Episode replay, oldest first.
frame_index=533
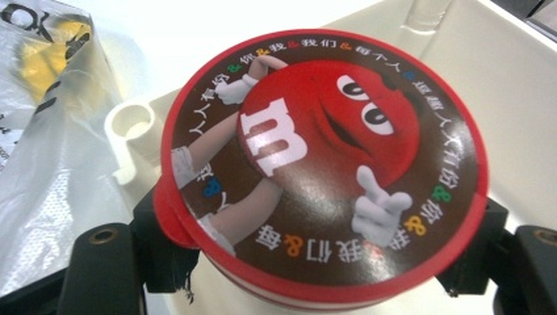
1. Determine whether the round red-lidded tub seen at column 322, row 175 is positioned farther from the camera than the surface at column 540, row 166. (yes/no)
No.
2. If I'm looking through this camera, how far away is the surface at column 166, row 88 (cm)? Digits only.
12.0
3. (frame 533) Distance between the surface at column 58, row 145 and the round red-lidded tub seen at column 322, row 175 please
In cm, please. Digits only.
14.2
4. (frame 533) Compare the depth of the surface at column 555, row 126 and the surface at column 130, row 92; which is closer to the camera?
surface at column 555, row 126
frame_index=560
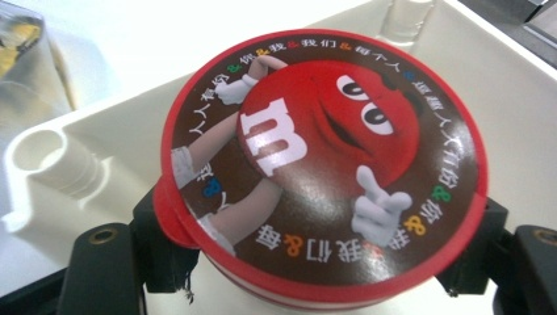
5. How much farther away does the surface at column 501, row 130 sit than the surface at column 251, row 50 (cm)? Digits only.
7.5
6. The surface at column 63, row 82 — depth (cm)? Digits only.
21.3
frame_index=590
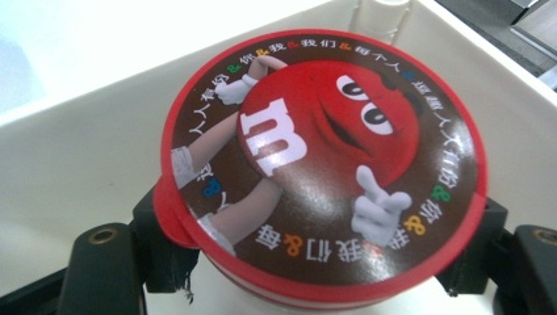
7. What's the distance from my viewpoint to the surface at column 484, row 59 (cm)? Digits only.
9.4
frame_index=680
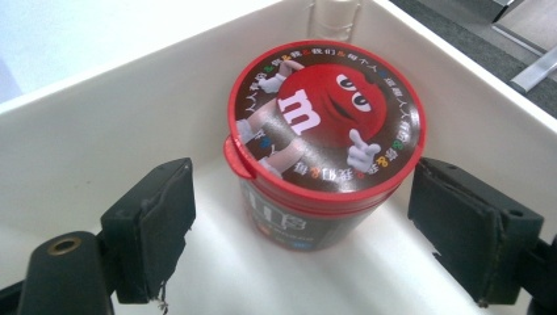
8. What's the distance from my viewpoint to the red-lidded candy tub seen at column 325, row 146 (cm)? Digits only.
8.3
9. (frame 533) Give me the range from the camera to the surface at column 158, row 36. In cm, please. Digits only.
25.2
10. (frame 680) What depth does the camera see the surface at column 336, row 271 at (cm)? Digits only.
13.7
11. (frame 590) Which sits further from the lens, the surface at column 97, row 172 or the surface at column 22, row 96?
surface at column 22, row 96
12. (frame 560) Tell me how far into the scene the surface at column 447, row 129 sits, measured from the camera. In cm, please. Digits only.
5.2
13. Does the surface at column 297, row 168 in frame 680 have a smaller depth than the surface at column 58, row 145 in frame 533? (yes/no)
Yes.
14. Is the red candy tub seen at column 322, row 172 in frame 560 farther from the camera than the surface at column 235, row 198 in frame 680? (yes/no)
No.
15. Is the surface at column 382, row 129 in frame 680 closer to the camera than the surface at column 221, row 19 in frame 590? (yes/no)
Yes.
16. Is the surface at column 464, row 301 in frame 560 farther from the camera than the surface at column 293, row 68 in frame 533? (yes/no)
Yes.
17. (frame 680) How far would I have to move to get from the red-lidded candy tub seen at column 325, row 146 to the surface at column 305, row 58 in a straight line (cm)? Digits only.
3.7
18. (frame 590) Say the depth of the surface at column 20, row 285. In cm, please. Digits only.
10.6
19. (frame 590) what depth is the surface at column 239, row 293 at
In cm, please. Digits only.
12.8
